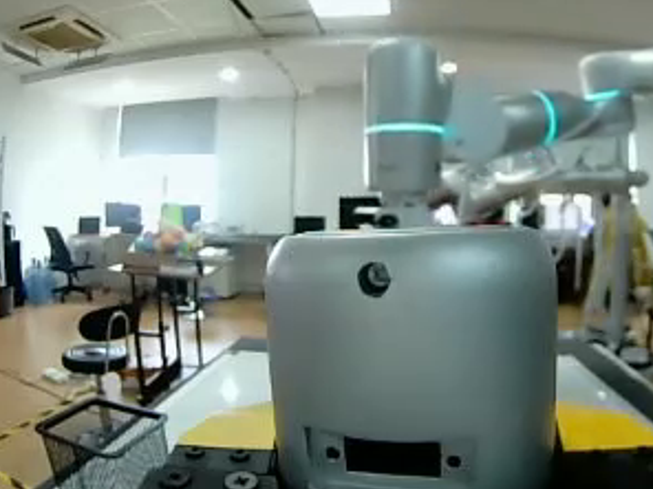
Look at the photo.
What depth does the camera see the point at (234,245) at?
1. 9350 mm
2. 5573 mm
2
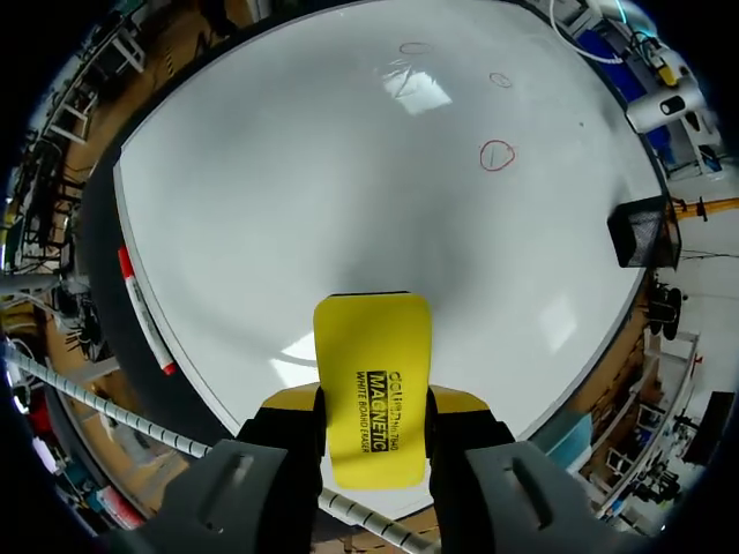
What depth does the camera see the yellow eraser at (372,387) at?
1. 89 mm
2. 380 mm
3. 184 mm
1
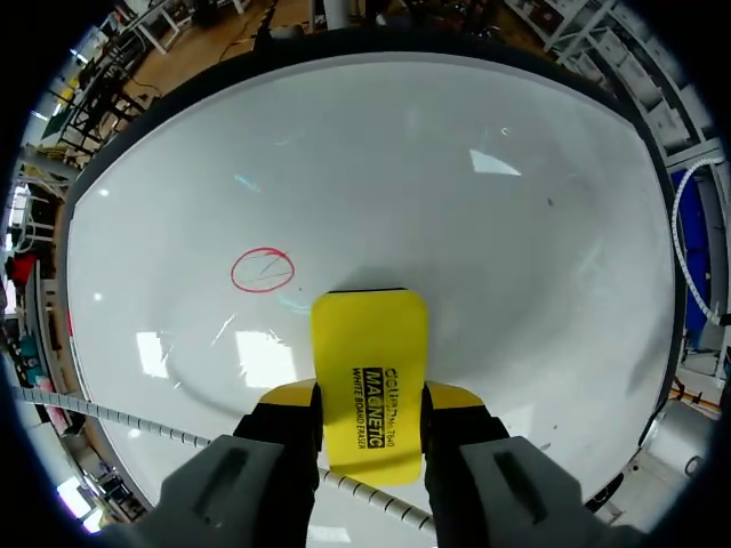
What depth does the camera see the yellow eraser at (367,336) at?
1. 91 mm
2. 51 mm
1
